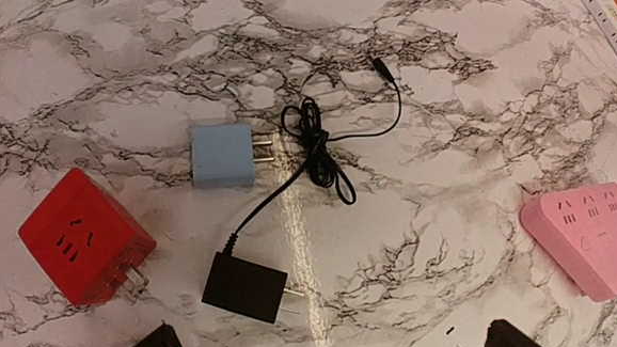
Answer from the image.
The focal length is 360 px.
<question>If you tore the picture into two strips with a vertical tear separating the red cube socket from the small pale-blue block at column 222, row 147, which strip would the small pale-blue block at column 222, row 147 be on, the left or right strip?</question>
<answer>Right.</answer>
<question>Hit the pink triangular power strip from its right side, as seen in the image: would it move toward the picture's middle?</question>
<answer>Yes.</answer>
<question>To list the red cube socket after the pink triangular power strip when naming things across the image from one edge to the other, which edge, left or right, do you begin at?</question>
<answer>Right.</answer>
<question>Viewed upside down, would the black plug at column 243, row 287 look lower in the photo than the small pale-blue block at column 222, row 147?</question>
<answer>No.</answer>
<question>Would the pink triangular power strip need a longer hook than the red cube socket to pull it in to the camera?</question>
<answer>Yes.</answer>
